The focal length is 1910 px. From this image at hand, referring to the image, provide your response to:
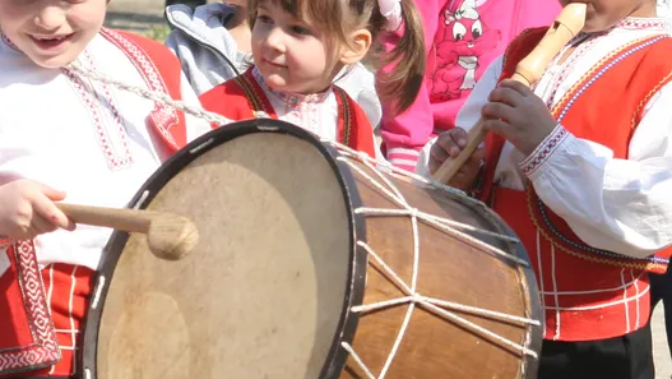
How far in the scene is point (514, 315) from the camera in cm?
314

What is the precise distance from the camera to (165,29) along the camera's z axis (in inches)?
395

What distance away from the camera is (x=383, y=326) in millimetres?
2914

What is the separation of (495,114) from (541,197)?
0.17m

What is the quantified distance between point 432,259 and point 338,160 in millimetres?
222

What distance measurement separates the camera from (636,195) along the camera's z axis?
3.49 m

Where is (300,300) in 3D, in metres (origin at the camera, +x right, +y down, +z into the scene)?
(-0.06, 0.17, 2.99)

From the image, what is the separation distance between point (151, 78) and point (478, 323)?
0.84m

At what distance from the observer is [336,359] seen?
2844mm

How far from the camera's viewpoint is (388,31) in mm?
3912

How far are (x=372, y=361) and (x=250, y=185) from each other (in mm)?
387

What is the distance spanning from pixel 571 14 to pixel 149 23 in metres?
6.81

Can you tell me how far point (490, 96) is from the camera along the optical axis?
11.8 ft

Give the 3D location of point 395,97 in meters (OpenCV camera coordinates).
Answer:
(0.13, -0.20, 4.23)

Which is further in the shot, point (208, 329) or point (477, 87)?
point (477, 87)

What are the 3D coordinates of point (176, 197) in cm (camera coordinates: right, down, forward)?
(-27, 1, 319)

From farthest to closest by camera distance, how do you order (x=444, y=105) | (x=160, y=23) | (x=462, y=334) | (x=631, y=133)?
(x=160, y=23), (x=444, y=105), (x=631, y=133), (x=462, y=334)

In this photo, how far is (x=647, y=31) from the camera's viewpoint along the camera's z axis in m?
3.76

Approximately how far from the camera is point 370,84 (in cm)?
419

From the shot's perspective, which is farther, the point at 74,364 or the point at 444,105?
the point at 444,105

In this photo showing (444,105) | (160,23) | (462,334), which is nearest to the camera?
(462,334)

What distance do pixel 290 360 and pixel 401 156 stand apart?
1724mm
